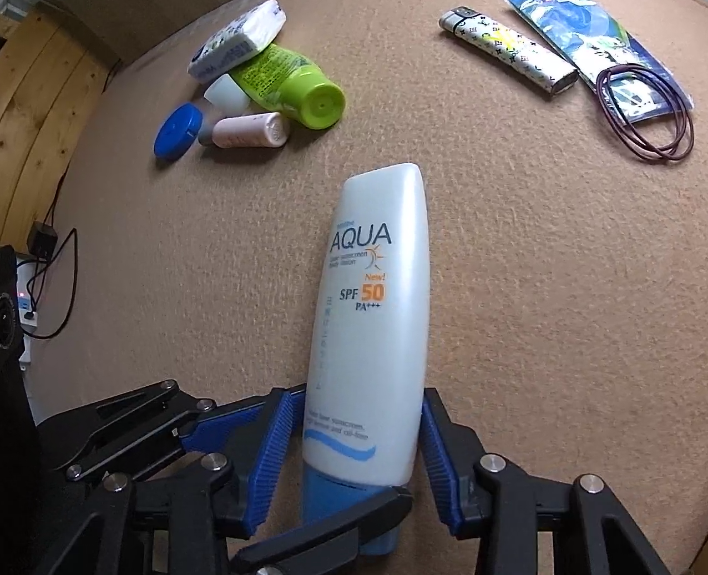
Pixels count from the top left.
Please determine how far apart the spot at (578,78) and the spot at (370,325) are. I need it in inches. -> They're about 6.2 in apart.
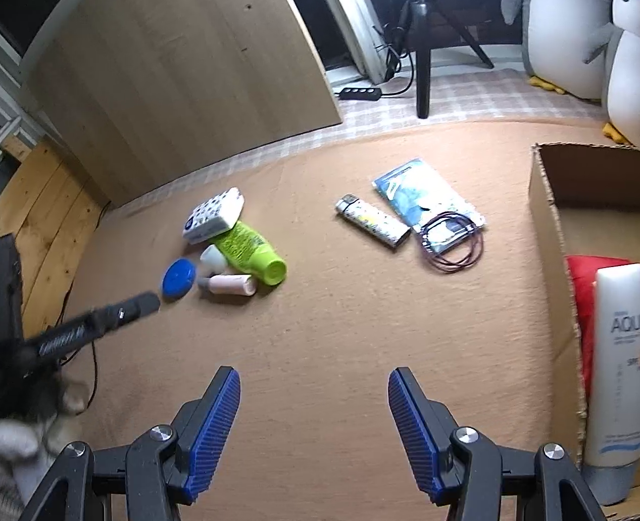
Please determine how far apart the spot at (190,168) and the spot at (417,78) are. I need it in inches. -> They're about 16.0 in apart.
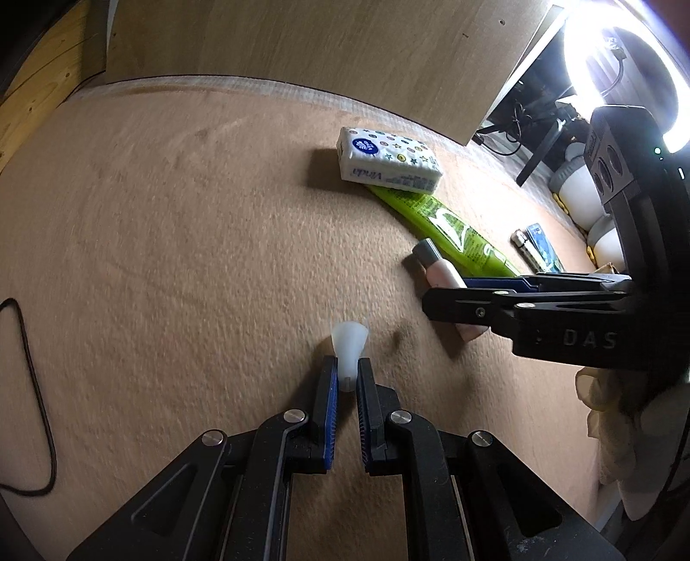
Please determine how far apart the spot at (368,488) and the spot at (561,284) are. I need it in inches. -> They're about 6.4 in apart.
